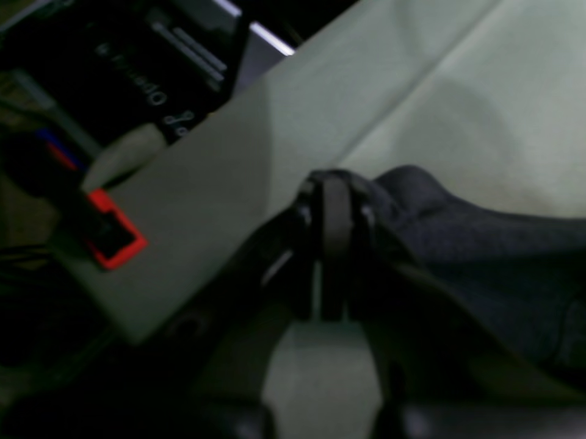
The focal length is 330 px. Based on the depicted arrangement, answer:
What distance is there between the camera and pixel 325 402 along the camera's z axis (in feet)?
0.632

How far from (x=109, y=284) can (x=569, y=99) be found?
397 mm

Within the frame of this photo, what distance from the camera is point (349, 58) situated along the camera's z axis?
29.3 centimetres

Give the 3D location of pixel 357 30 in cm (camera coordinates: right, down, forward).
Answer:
(6.0, -17.7, 30.5)

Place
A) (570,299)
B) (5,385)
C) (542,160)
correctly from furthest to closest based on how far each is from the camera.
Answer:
(5,385)
(542,160)
(570,299)

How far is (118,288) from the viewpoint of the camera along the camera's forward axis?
0.225 m

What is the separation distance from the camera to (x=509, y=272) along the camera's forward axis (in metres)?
0.190

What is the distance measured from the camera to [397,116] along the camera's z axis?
0.886 ft

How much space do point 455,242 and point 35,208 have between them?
4.199 ft

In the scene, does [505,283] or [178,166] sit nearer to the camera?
[505,283]

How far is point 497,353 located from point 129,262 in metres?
0.227

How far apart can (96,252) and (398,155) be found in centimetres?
22.5

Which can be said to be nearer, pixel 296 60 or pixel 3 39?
pixel 296 60

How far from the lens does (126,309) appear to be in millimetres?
219

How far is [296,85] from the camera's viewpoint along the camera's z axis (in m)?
0.282

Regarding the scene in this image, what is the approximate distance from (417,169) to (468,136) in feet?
0.258

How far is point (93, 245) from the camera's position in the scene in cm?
22.8

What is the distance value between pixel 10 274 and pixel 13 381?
1.663ft

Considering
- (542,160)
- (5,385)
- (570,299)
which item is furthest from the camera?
(5,385)

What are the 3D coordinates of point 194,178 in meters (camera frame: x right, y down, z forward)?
(-0.072, -0.030, 0.253)

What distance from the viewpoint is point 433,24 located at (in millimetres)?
307

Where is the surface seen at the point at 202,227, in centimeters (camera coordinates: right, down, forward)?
(-6.2, 0.5, 23.9)

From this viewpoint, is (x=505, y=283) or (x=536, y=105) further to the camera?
(x=536, y=105)
